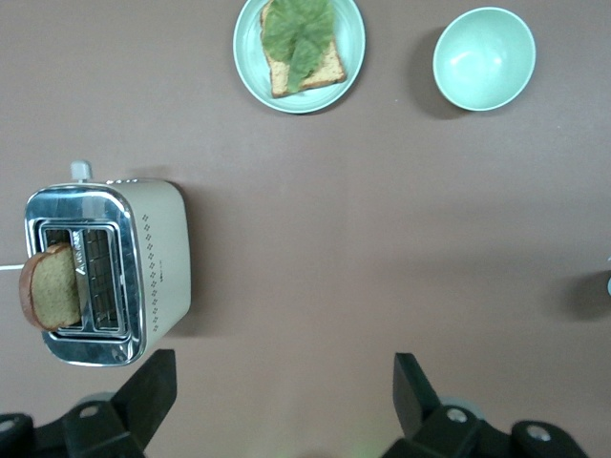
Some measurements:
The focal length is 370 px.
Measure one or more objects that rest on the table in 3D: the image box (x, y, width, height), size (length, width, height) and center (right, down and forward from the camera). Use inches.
mint green bowl: [433, 7, 103, 104]; [5.1, 5.1, 1.5]; [9.8, -9.3, 20.6] in

